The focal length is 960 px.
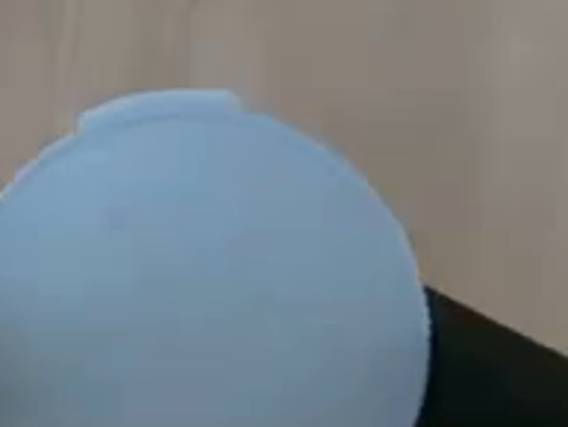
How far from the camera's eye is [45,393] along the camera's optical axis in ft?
0.29

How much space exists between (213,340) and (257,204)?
0.043 feet

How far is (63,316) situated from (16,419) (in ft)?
0.04

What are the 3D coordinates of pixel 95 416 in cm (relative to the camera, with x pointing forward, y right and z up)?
(8.9, -1.8, -1.9)

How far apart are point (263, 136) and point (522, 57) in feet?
0.45

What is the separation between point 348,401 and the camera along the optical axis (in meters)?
0.09

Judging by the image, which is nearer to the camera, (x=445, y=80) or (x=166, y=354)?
(x=166, y=354)

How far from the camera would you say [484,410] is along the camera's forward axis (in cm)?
8.4

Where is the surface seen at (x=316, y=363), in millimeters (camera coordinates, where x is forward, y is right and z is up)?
(90, 2, -14)

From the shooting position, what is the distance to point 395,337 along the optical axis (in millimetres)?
92

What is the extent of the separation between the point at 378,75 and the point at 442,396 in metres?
0.13

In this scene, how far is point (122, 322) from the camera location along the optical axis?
0.09 meters

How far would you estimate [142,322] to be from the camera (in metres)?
0.09

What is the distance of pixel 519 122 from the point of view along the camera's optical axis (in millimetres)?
214

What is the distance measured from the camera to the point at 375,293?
9.1 centimetres

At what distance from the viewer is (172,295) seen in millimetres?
88

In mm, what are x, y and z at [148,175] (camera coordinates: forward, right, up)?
(87, -13, 4)

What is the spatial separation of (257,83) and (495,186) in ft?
0.18

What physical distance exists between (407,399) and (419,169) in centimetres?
12.5
